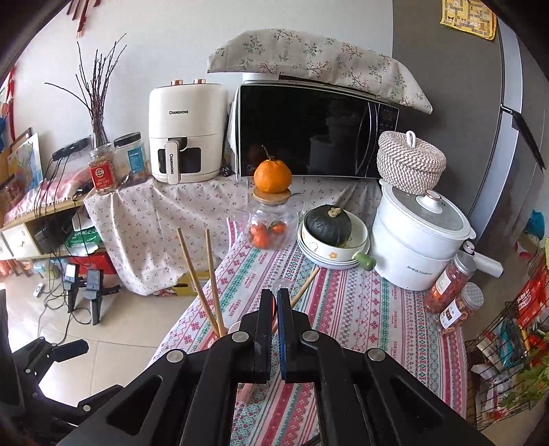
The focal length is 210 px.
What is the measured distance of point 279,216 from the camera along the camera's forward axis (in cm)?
51.8

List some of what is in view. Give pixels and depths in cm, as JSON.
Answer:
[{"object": "chopsticks", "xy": [198, 285], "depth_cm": 21.8}]

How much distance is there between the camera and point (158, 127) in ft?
1.459

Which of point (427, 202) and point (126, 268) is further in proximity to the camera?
point (126, 268)

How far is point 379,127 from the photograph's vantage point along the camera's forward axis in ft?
1.565

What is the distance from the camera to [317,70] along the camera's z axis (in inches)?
13.86

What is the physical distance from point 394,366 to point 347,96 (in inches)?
22.26

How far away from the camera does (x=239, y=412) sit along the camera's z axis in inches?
9.00

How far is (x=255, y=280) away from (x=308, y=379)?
0.363m

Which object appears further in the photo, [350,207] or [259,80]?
[350,207]

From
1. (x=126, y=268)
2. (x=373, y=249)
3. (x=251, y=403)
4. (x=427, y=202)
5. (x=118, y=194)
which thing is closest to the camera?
(x=251, y=403)

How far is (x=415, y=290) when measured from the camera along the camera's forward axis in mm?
394

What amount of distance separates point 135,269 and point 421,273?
31.37 inches

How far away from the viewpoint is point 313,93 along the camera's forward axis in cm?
40.8

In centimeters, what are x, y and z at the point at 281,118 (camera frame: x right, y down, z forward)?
(1.2, -29.2, 44.4)

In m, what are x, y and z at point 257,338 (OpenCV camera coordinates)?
(-0.008, 0.041, 0.082)

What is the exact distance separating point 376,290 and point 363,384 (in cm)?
40.4

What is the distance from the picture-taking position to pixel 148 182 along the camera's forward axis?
1.759 ft
